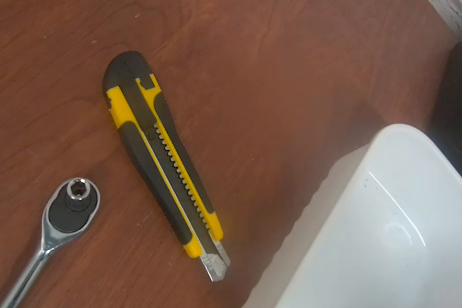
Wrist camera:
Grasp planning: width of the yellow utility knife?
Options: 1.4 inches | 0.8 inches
1.4 inches
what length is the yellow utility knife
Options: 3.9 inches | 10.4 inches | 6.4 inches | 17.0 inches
6.4 inches
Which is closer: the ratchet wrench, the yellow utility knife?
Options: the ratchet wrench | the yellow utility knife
the ratchet wrench
